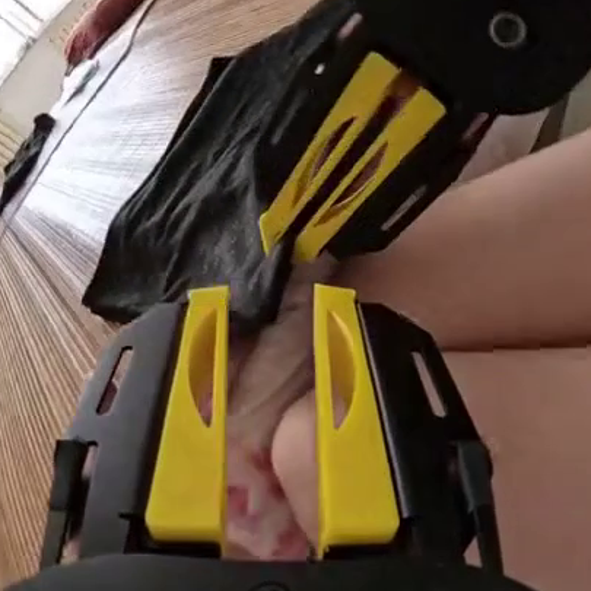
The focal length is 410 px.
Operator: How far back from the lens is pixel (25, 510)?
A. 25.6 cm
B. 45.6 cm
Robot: B
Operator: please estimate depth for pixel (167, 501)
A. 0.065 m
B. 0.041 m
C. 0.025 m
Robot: A
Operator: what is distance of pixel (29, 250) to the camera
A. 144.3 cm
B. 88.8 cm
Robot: B
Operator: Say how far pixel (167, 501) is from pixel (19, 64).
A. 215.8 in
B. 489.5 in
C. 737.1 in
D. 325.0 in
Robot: A
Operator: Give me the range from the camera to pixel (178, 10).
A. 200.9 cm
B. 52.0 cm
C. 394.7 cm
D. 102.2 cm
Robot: D
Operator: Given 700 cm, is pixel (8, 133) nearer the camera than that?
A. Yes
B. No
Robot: A
